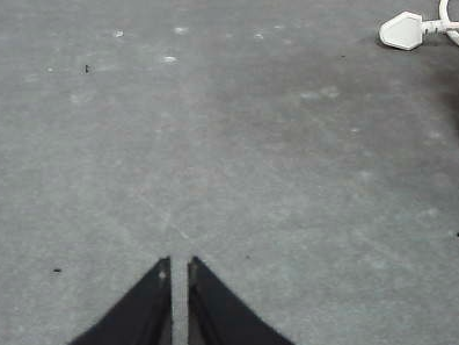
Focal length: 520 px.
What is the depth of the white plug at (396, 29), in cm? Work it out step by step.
Real size: about 3.9 cm
Endpoints: (380, 26), (423, 34)
Size in pixels = sqrt((423 - 380)^2 + (34 - 26)^2) = 44 px
Depth = focal length * real size / size in pixels = 520 * 3.9 / 44 = 46.1 cm
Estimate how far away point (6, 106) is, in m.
0.422
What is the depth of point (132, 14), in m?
0.586
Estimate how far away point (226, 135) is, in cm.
38.2
